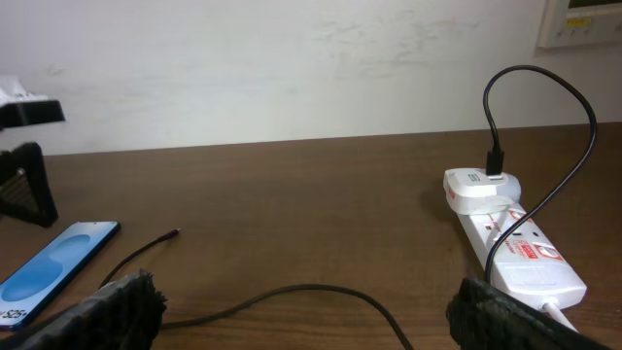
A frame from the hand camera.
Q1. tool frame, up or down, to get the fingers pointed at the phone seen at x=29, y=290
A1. Go down.

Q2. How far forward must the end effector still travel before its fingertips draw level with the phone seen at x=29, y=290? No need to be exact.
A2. Around 0.18 metres to go.

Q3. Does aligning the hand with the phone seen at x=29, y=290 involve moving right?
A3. no

